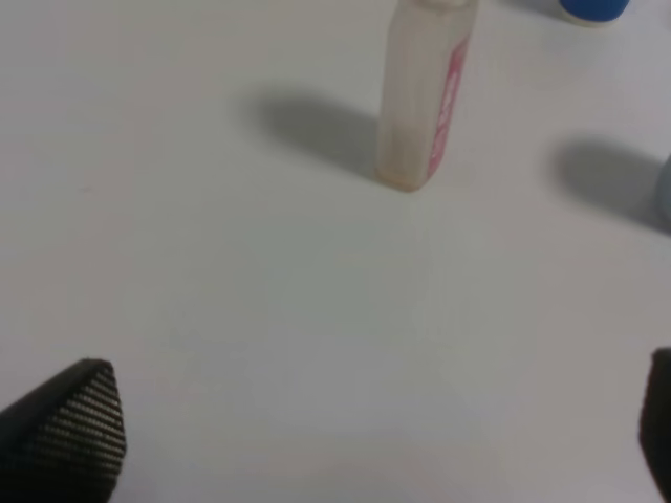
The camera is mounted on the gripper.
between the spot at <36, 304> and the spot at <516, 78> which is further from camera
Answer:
the spot at <516, 78>
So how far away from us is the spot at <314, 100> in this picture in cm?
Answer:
about 41.8 cm
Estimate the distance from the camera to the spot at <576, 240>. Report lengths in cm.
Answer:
about 34.5 cm
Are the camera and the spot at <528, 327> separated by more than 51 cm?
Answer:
no
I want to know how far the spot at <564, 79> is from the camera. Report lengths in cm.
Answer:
about 43.7 cm
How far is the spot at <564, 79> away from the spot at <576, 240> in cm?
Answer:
about 14.7 cm
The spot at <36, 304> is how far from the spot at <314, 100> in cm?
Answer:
about 20.9 cm
